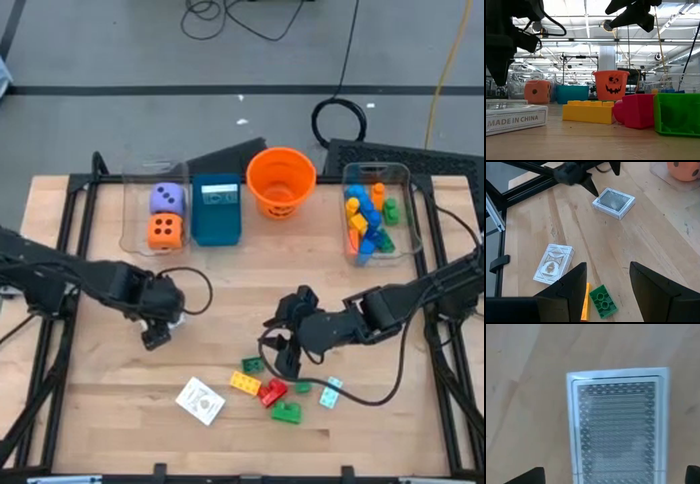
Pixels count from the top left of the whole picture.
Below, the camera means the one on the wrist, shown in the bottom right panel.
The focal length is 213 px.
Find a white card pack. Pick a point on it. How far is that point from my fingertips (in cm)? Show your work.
Where the fingertips would meet: at (613, 473), depth ~ 11.0 cm
White card pack: at (618, 434), depth ~ 14.9 cm
Forward = object depth - fingertip depth = 14.9 - 11.0 = 3.9 cm
Right of the fingertips ~ 0.7 cm
Down from the fingertips ~ -2.0 cm
Total distance = sqrt(forward**2 + right**2 + down**2) = sqrt(3.9**2 + 0.7**2 + (-2.0)**2) = 4.4 cm
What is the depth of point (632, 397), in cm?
14.2
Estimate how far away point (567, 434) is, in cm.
16.6
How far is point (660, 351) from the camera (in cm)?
14.7
